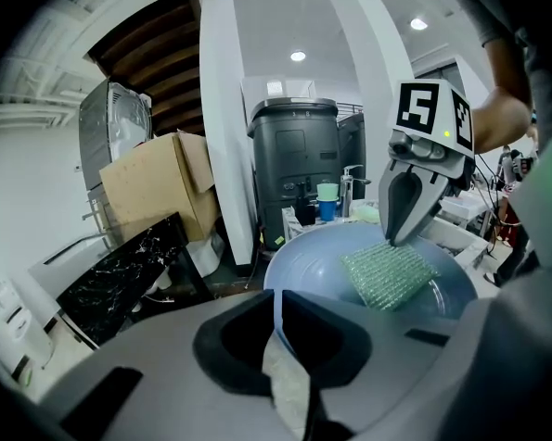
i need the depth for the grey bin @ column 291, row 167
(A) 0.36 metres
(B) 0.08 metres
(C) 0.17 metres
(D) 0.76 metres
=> D
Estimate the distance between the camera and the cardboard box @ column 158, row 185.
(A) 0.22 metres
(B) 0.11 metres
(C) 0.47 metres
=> C
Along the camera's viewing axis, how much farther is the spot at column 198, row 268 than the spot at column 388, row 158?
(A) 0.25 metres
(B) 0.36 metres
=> B
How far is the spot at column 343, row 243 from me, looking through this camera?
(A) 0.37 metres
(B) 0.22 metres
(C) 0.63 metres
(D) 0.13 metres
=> B
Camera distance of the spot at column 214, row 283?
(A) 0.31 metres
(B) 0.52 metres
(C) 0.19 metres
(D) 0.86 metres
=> D
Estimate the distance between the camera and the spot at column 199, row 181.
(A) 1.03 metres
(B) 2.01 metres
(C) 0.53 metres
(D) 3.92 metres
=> C
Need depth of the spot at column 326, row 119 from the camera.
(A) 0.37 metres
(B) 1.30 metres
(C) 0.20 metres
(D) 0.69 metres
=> D
